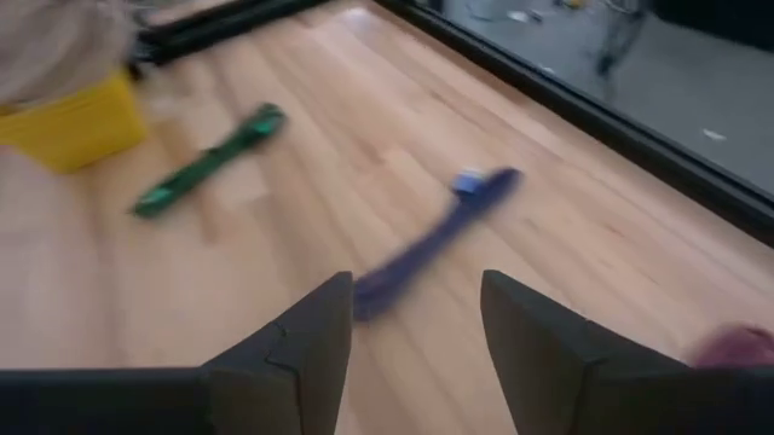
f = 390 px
Estimate the gripper-frame move that brings the fingertips to the basket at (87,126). Use meters. -> 0.286 to the left, then 0.011 up, then 0.273 forward
